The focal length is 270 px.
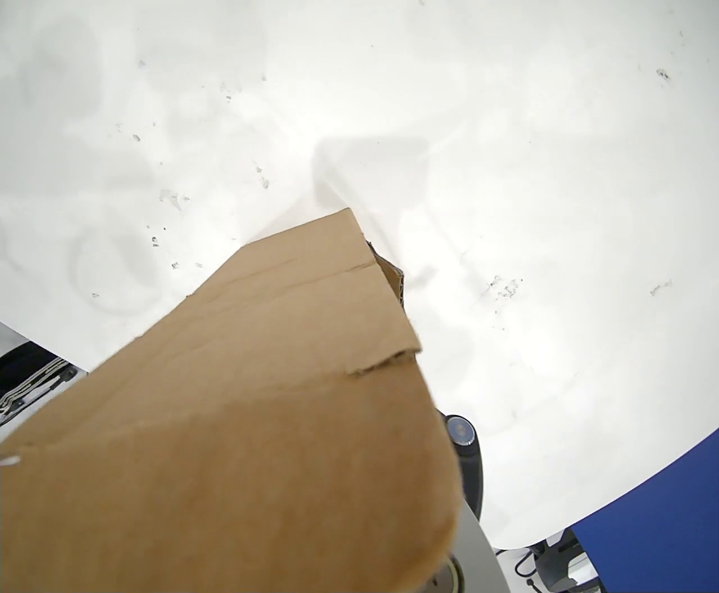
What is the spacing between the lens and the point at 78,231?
0.19 metres

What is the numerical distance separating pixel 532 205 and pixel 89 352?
14.75 inches

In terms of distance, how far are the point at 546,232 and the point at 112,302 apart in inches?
13.22

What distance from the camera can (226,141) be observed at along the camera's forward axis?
0.16 m

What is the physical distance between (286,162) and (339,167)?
0.111 ft

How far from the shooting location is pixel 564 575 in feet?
4.59

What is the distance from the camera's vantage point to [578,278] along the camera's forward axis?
0.647 feet

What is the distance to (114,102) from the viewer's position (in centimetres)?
15.5

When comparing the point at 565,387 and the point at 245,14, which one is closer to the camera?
the point at 245,14

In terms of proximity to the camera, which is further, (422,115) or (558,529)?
(558,529)

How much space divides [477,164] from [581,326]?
17.2cm

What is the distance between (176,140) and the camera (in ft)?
0.54

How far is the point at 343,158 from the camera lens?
6.58 inches

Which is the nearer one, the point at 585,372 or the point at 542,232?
the point at 542,232

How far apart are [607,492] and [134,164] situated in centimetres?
63.1

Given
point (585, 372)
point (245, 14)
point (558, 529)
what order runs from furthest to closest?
point (558, 529) → point (585, 372) → point (245, 14)

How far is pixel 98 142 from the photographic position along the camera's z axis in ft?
0.54

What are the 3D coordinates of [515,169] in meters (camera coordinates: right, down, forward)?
(0.119, -0.085, 0.166)

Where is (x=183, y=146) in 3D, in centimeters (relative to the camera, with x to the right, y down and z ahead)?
(-9.4, -9.5, 16.6)

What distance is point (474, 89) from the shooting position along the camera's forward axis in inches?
5.81

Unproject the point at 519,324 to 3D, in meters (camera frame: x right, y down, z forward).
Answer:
(0.155, 0.023, 0.217)

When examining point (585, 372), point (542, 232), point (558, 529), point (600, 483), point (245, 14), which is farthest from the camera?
point (558, 529)

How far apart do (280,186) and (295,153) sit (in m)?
0.02
